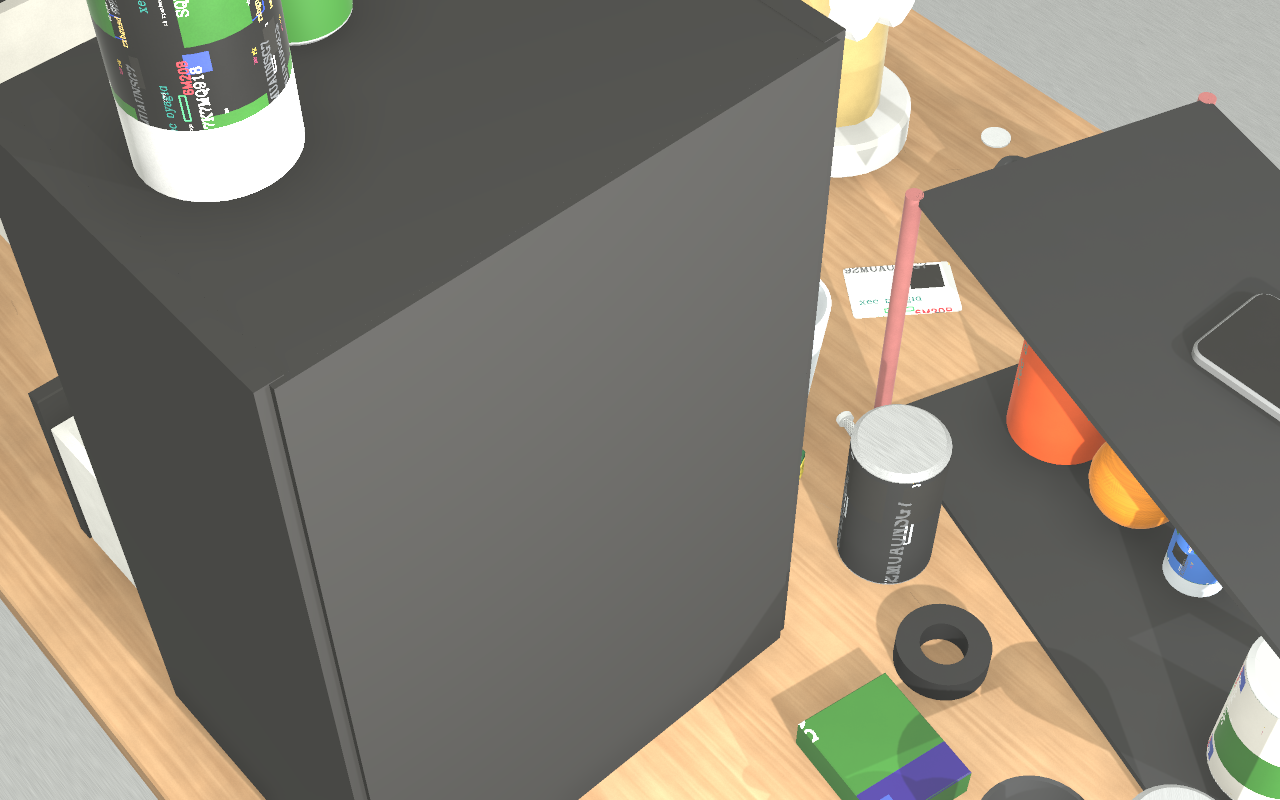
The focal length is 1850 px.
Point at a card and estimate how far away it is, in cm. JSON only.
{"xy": [923, 291], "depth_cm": 145.2}
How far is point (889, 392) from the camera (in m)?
1.338
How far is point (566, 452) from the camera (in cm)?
90.4
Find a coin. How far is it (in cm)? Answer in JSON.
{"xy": [995, 137], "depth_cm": 156.7}
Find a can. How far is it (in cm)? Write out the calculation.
Location: (893, 493)
Opposite edges: (844, 487), (941, 501)
Size in pixels = sqrt((941 - 844)^2 + (501 - 487)^2) = 98 px
Actual size: about 6.4 cm
Distance = focal length * actual size / size in pixels = 1850 * 6.4 / 98 = 120.8 cm
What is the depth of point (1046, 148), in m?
1.561
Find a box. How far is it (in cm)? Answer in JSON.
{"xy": [881, 748], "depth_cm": 116.1}
